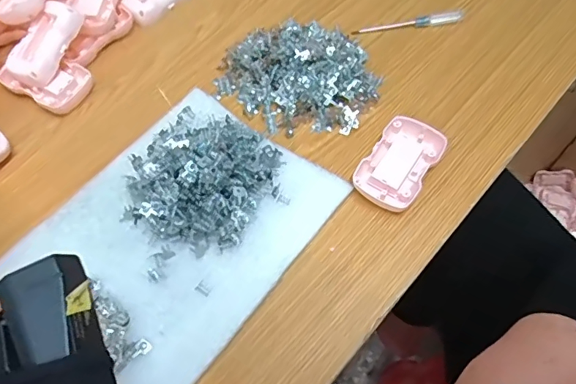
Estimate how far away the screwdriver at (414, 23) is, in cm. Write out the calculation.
Edges: (351, 33), (463, 16)
True span across the view ≈ 11.9 cm
Span in pixels = sqrt((463 - 351)^2 + (33 - 16)^2) = 113 px
Focal length ≈ 460 px
Distance from the camera = focal length * true span / span in pixels = 460 * 11.9 / 113 = 48.4 cm
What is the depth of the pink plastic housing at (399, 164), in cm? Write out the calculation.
Edges: (425, 123), (374, 204)
True span across the view ≈ 8.3 cm
Span in pixels = sqrt((425 - 374)^2 + (204 - 123)^2) = 96 px
Distance from the camera = focal length * true span / span in pixels = 460 * 8.3 / 96 = 39.8 cm
